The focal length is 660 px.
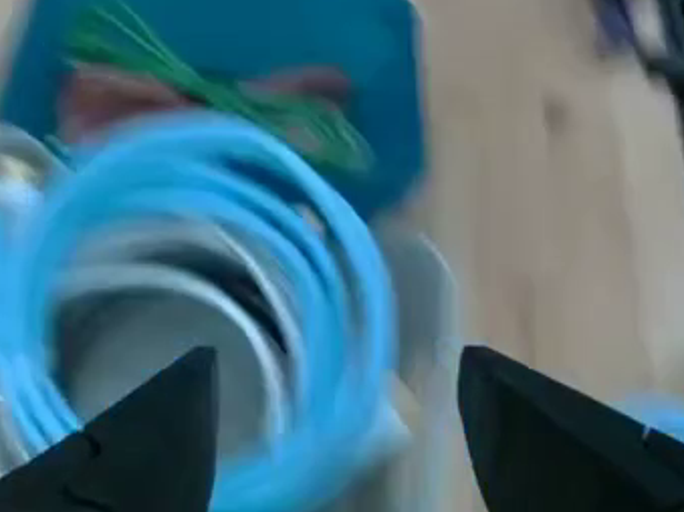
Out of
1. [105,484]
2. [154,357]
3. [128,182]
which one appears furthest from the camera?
[154,357]

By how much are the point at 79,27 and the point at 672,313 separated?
345 mm

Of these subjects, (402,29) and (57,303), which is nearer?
(57,303)

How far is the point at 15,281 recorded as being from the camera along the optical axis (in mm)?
209

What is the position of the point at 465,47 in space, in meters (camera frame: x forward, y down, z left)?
(0.430, -0.135, -0.078)

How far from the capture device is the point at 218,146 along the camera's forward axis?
23.3 centimetres

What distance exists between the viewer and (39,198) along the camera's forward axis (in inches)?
8.66

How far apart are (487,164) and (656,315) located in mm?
122

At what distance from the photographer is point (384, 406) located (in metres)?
0.237

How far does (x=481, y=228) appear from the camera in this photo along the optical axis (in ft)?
1.204

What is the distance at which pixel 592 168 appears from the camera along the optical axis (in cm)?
40.6

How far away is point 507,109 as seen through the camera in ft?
1.356

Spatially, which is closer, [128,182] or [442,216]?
[128,182]

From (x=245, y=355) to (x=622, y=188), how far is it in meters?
0.249

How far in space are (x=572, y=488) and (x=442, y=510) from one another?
0.767ft

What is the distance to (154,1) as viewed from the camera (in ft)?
1.059

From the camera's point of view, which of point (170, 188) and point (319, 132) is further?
point (319, 132)

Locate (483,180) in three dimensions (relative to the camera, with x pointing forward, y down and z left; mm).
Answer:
(383, -43, -79)

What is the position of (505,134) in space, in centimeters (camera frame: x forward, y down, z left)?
(40.3, -7.3, -9.7)

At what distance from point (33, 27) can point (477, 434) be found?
0.279m

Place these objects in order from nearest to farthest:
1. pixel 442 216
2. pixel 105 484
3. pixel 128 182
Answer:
pixel 105 484 < pixel 128 182 < pixel 442 216

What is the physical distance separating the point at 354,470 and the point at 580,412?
0.161 meters

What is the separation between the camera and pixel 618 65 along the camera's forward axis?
0.455m
